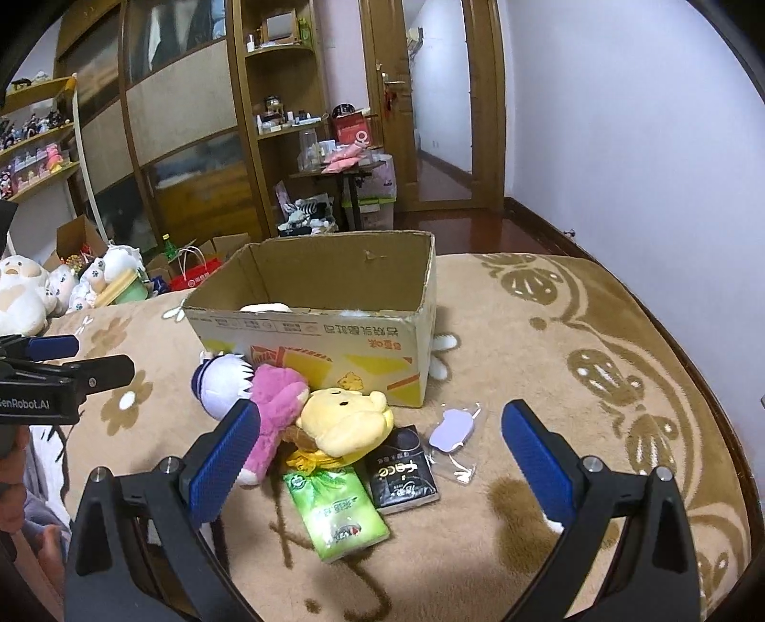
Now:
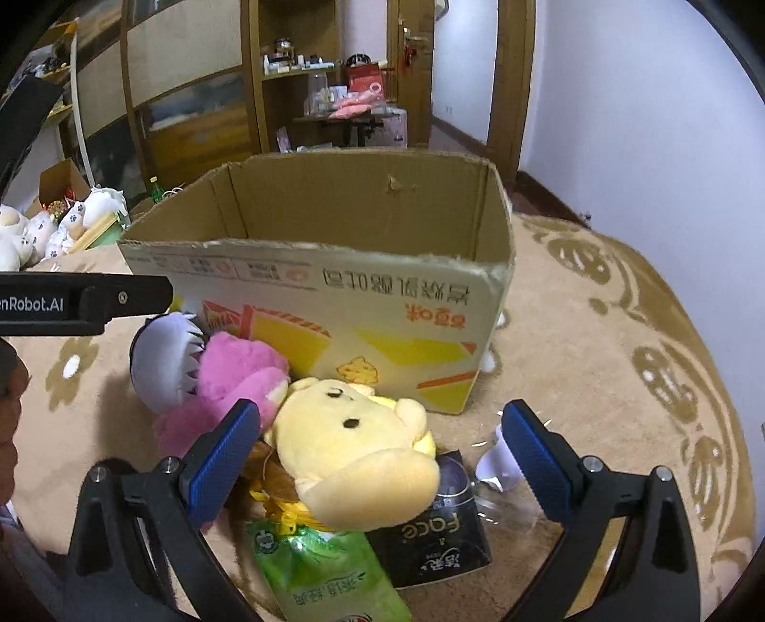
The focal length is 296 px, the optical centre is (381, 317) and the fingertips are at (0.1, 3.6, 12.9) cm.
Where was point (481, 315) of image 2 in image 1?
[407, 341]
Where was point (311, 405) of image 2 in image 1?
[322, 399]
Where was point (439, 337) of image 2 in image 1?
[390, 356]
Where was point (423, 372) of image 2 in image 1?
[388, 378]
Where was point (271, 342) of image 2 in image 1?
[296, 368]
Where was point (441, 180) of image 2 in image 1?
[400, 250]
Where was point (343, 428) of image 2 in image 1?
[339, 406]
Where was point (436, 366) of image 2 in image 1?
[393, 374]
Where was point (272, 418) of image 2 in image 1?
[300, 410]
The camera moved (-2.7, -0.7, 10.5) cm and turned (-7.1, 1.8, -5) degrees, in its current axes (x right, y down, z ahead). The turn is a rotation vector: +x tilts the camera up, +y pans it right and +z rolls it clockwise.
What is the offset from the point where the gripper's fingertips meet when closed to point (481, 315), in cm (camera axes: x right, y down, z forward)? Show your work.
In image 1: (407, 341)
Lens distortion: small
Without the rotation = (407, 341) rotated by (7.1, -1.8, 5) degrees = (397, 306)
Disparity in x = 397 − 481 = -84 px
Pixels from centre = 397 − 381 = 16 px
Depth = (focal length × move right − pixels from centre × move ahead) ÷ disparity = (296 × (-2.7) − 16 × 10.5) ÷ (-84) = (-799.2 − 168) ÷ (-84) = -967.2 ÷ (-84) = 11.5 cm
Right of the camera ≈ 4.1 cm
Down from the camera ≈ -0.1 cm
Offset = (right, down, depth) − fingertips = (4.1, -0.1, 11.5) − (0.1, 3.6, 12.9) = (4.0, -3.7, -1.4) cm
Would closing now pinch that exact spot? no
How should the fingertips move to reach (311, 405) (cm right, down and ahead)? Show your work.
In image 1: (322, 399)
Lens distortion: small
Without the rotation = (322, 399) rotated by (7.1, -1.8, 5) degrees = (309, 355)
Disparity in y = 355 − 405 = -50 px
Pixels from centre = 355 − 317 = 38 px
Depth = (focal length × move down − pixels from centre × move ahead) ÷ disparity = (296 × (-0.7) − 38 × 10.5) ÷ (-50) = (-207.2 − 399) ÷ (-50) = -606.2 ÷ (-50) = 12.1 cm
Right of the camera ≈ -3.0 cm
Down from the camera ≈ 3.8 cm
Offset = (right, down, depth) − fingertips = (-3.0, 3.8, 12.1) − (0.1, 3.6, 12.9) = (-3.1, 0.2, -0.8) cm
Would closing now pinch that exact spot? maybe
